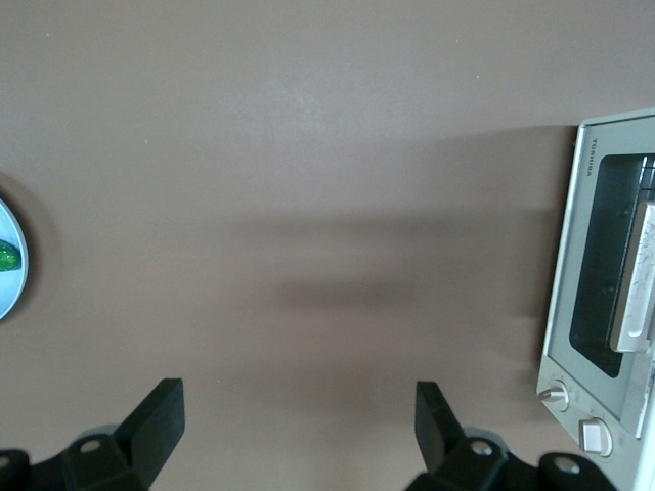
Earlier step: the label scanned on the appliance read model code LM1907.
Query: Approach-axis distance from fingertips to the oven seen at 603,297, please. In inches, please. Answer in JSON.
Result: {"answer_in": 10.1}
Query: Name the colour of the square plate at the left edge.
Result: The plate is round, not square; it's light blue.
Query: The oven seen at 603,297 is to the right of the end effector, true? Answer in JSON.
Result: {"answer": true}
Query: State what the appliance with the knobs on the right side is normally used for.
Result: Heating or cooking food
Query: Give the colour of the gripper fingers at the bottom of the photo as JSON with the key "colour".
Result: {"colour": "black"}
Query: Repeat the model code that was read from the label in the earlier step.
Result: LM1907
